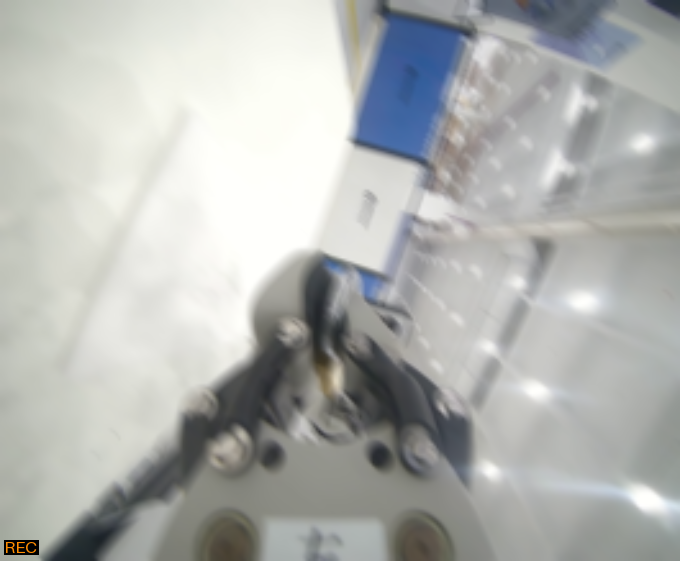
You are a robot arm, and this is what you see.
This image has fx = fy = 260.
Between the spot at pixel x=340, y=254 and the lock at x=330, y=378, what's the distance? 3.30 m.
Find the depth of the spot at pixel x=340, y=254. 3.39 m.
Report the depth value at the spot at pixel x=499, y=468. 4.02 m.
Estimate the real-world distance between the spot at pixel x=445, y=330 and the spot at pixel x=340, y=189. 4.91 m.
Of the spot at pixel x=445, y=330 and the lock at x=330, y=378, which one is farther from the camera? The spot at pixel x=445, y=330.
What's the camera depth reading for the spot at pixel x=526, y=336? 4.38 m.
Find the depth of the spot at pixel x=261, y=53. 0.22 m.
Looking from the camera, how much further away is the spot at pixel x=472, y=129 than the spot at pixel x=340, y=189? 2.76 m.
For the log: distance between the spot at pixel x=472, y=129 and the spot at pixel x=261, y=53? 7.57 m.
